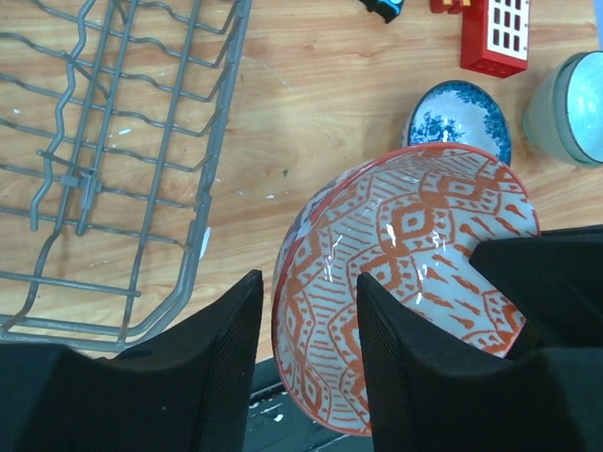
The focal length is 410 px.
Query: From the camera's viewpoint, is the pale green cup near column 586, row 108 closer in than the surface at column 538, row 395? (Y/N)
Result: N.
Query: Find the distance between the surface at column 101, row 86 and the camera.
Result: It's roughly 30.2 cm from the lens.
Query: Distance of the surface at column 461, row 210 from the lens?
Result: 17.8 cm.
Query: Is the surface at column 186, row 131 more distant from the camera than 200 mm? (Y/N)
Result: Y.
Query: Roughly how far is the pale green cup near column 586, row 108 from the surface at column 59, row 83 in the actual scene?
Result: approx 50.6 cm
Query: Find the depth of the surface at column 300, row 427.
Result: 36.7 cm.
